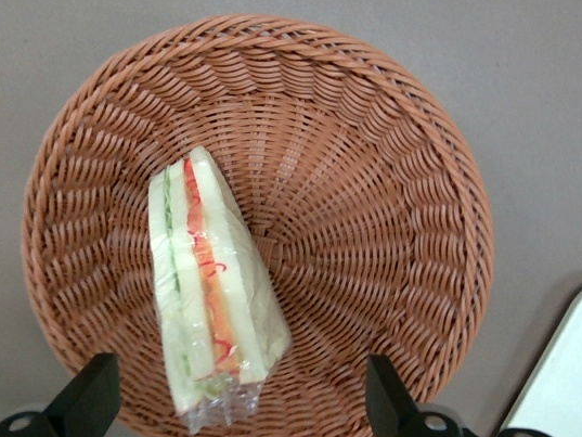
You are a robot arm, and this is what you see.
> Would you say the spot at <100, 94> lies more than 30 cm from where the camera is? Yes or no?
No.
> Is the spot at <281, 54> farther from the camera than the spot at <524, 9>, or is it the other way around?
The spot at <524, 9>.
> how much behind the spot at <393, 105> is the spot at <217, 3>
4.0 cm.
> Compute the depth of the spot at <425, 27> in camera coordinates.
27.9 cm.
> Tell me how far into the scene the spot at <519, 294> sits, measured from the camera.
31.6 cm.
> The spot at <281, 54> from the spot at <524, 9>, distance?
16.5 cm.
